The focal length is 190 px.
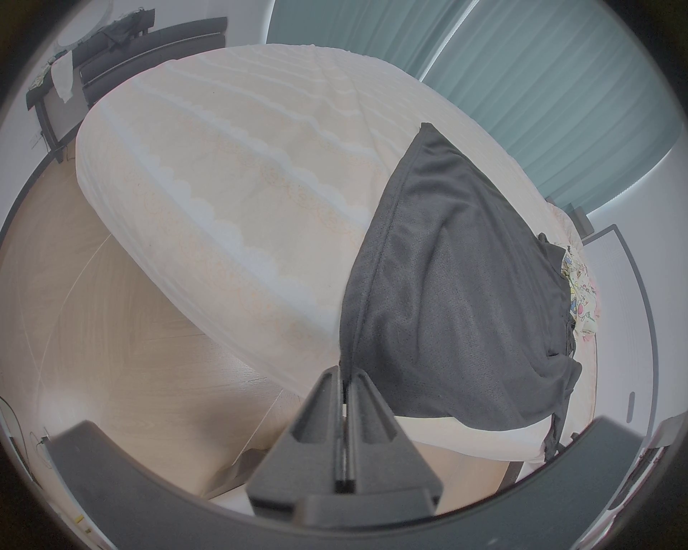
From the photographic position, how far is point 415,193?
0.17 metres

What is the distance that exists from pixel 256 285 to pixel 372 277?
0.239 ft

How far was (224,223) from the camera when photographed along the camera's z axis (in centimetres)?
10.6

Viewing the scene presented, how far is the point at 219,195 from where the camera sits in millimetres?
110

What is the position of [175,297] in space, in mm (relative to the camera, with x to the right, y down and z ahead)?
(-145, 19, 128)

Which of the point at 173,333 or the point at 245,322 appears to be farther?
the point at 173,333

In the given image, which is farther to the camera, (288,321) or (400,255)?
(400,255)

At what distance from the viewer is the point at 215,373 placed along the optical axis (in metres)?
0.40

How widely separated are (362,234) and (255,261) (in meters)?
0.08

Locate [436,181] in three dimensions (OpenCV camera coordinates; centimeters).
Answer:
(10.9, -10.9, 18.9)

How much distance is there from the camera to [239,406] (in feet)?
1.27

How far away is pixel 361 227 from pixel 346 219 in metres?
0.01

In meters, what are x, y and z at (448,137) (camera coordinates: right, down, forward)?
(0.244, -0.316, 0.332)

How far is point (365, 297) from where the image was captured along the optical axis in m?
0.12

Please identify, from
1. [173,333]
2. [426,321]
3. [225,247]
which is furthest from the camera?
[173,333]

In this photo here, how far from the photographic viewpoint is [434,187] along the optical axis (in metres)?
0.19

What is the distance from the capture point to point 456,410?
12.3cm

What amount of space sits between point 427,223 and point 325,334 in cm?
12.9

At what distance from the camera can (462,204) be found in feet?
0.63

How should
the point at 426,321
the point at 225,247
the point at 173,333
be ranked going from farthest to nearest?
the point at 173,333
the point at 426,321
the point at 225,247

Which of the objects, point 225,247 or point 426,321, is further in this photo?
point 426,321

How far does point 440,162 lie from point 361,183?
15.1 centimetres

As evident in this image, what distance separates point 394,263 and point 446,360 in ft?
0.29
